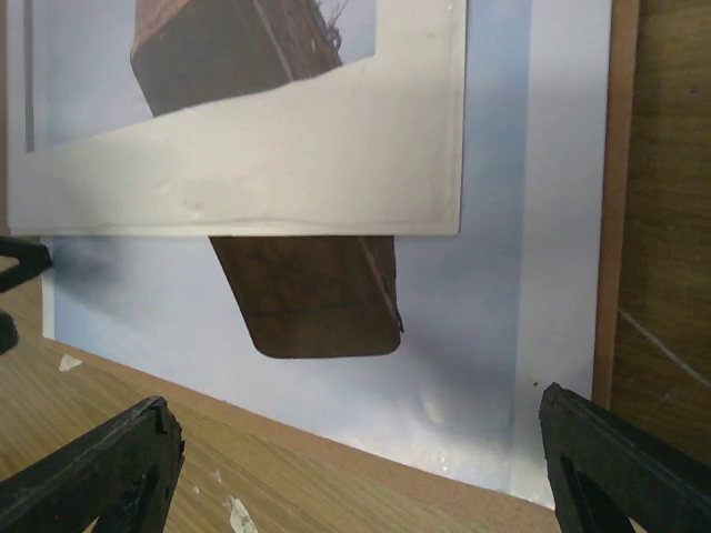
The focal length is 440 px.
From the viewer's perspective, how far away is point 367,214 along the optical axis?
0.435 feet

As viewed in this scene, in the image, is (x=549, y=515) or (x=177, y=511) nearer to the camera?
(x=549, y=515)

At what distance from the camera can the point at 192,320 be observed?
0.18 meters

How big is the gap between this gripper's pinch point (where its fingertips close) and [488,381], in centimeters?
3.9

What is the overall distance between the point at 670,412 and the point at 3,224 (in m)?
0.37

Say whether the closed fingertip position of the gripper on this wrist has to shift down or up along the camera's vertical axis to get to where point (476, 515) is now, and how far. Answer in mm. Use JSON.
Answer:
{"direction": "down", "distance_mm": 34}

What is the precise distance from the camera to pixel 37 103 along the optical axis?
0.26 m

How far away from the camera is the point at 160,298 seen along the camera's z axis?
0.639ft

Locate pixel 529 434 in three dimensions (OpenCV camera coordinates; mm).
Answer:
(43, 42, 108)

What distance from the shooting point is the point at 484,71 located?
11.2 cm

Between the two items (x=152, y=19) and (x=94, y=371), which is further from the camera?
(x=94, y=371)

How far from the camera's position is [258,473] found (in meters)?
0.16

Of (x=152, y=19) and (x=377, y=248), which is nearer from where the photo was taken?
(x=377, y=248)

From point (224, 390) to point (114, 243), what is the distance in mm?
101

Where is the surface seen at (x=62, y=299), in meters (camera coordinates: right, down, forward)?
(-0.171, 0.018, 0.250)

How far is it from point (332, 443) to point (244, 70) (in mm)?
137

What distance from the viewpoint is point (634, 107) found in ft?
0.31

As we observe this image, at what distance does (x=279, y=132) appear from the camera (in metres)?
0.15

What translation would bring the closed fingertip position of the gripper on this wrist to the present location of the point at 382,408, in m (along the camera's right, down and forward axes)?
(0.007, 0.010, 0.036)

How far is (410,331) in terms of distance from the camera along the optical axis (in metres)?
0.13

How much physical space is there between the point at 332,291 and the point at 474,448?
6.2 centimetres

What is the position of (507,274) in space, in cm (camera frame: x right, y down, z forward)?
(3.8, 0.2, 11.0)

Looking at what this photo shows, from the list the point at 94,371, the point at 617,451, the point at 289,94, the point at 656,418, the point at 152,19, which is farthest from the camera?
the point at 94,371

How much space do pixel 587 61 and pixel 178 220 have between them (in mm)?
157

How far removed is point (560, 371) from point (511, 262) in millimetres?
29

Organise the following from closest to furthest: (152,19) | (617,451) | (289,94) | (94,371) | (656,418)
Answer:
(617,451) → (656,418) → (289,94) → (152,19) → (94,371)

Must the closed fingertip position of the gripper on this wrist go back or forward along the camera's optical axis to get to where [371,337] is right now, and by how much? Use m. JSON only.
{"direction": "forward", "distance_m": 0.038}
